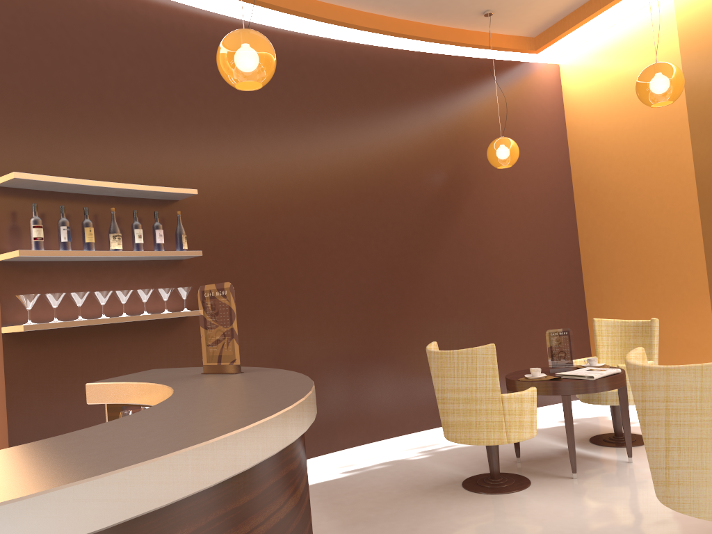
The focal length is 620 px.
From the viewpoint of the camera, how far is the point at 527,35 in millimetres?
6531

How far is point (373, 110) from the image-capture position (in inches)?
230

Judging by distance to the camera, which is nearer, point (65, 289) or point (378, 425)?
point (65, 289)

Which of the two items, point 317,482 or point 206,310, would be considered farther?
point 317,482

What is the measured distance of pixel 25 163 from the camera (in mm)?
3794

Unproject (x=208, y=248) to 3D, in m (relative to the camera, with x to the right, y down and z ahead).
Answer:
(-1.13, -0.14, 4.74)

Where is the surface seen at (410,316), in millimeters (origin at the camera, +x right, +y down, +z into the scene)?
(517, 465, 5846)

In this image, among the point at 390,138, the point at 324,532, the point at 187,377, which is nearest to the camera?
the point at 187,377

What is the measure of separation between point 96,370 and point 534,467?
322 cm

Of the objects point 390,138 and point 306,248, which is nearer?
point 306,248

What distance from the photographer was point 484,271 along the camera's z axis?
6.28 m

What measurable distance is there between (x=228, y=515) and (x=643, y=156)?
5.64 meters

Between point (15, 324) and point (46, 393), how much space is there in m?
0.46

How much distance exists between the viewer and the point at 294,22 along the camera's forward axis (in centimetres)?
547

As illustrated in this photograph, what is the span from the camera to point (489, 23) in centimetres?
615

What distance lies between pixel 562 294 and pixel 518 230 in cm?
87

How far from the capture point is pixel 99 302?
3.95 metres

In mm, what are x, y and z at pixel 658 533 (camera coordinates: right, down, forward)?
(1609, 1417, 3277)

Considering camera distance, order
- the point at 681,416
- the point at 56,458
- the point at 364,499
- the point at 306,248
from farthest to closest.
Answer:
the point at 306,248
the point at 364,499
the point at 681,416
the point at 56,458

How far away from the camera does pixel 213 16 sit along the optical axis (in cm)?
498

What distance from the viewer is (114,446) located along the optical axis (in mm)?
1398

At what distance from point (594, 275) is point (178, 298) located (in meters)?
4.39

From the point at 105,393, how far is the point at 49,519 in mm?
1957
